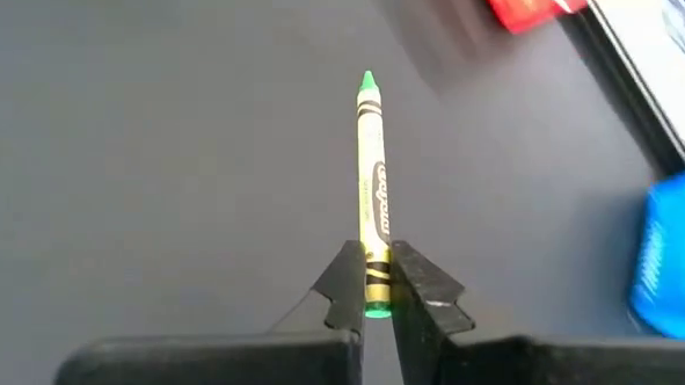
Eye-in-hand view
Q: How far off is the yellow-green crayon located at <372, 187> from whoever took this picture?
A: 0.117 metres
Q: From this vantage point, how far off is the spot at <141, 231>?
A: 0.208 metres
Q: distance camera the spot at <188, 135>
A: 0.228 metres
